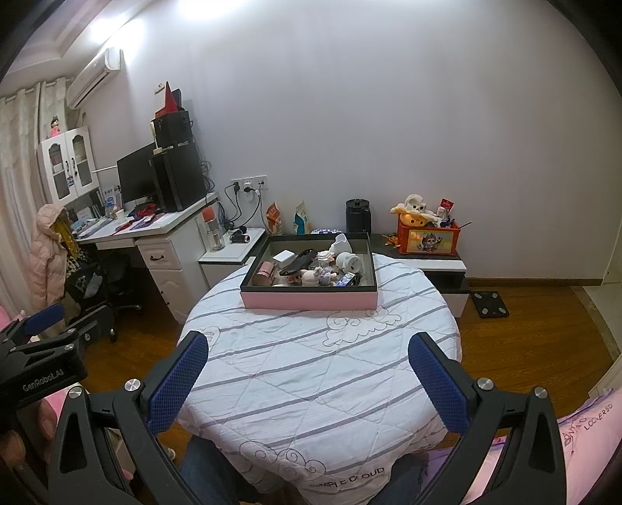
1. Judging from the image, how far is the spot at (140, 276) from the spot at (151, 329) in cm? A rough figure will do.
84 cm
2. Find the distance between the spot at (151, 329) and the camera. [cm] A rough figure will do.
146 cm
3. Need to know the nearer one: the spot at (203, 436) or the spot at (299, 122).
the spot at (203, 436)
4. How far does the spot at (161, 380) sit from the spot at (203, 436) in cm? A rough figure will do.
36 cm
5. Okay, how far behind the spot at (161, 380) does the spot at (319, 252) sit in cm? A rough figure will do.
56 cm
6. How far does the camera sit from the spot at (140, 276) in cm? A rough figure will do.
201 cm
